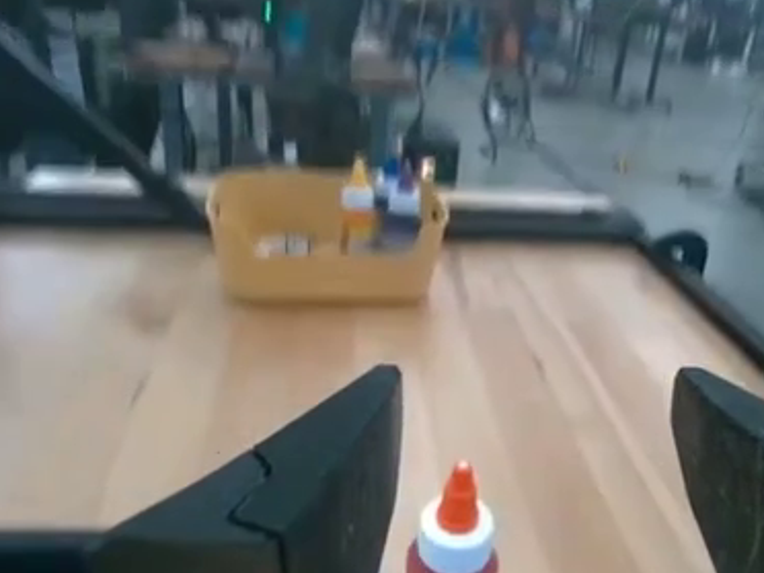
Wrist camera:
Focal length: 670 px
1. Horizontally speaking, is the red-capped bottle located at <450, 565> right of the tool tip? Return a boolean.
false
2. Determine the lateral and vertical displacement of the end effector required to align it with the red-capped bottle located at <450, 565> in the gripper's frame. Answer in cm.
left by 2.2 cm, then down by 11.7 cm
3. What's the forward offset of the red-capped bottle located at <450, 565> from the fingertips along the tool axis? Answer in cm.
9.0 cm
